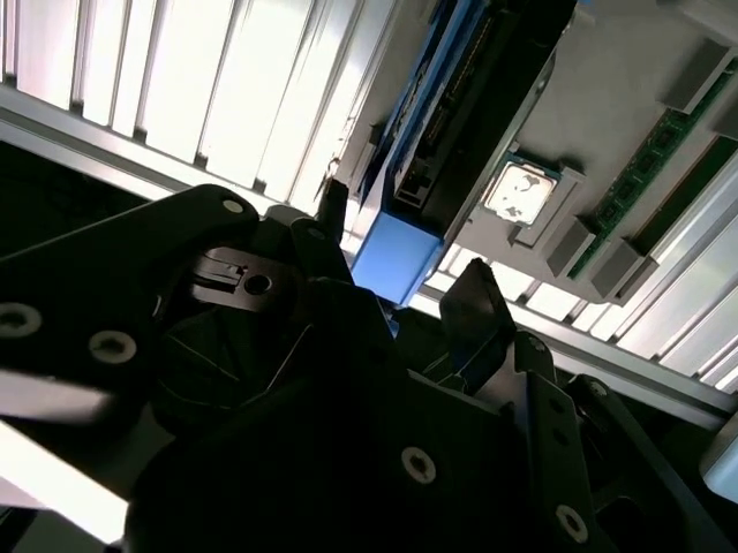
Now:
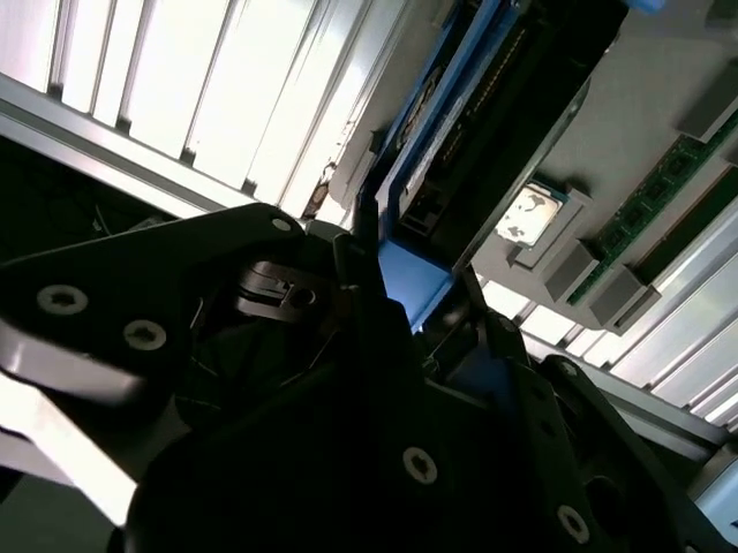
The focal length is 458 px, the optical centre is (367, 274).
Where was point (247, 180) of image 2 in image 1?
[257, 179]
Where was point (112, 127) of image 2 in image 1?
[129, 137]
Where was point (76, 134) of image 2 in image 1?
[97, 146]
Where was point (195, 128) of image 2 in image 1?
[206, 133]
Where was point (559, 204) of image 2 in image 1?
[554, 182]
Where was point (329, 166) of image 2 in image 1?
[333, 161]
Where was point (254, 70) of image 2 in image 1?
[258, 75]
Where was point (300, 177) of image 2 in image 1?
[306, 174]
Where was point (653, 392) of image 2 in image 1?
[661, 362]
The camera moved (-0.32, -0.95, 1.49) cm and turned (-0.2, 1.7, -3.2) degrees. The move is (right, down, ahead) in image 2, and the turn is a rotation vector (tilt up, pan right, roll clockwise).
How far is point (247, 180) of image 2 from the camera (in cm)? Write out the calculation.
In image 1: (257, 179)
Lens distortion: small
Corrected for the turn = (257, 179) rotated by (0.2, -1.7, 3.2) degrees = (248, 170)
Parallax in y = 170 - 180 = -10 px
Pixels from centre = 170 - 274 = -104 px
Depth = (focal length · move down - pixels from centre · move ahead) / parallax = (458 · (-0.95) - (-104) · 1.49) / (-10) = (-435.1 - (-154.96)) / (-10) = -280.14 / (-10) = 28.0 cm
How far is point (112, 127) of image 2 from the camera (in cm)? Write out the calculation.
In image 1: (129, 137)
Lens distortion: small
Corrected for the turn = (129, 137) rotated by (0.2, -1.7, 3.2) degrees = (119, 119)
Parallax in y = 119 - 127 = -8 px, too small to triangulate
Depth by eye ≈ 26.5 cm
